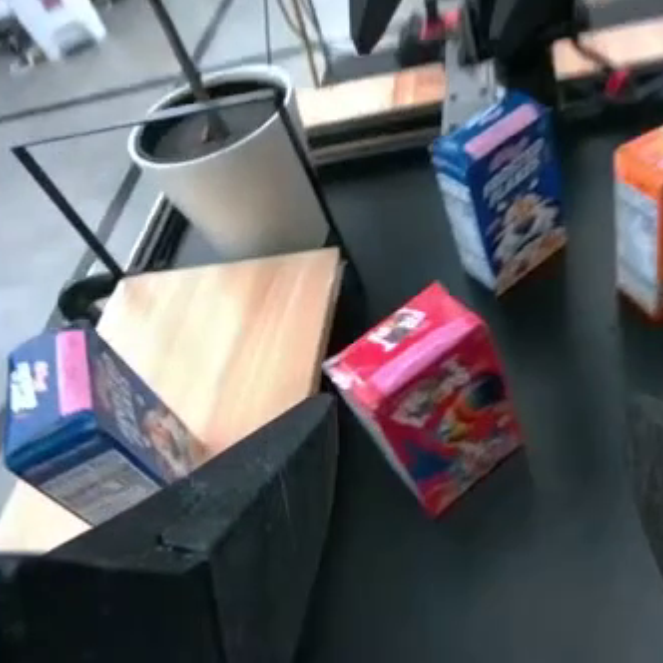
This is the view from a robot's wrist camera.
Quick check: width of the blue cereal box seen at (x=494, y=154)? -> 8.1 cm.
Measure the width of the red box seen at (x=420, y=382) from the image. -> 7.3 cm.
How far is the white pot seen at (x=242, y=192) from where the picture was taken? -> 47.6 cm.
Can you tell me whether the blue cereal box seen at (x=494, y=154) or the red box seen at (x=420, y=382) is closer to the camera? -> The red box.
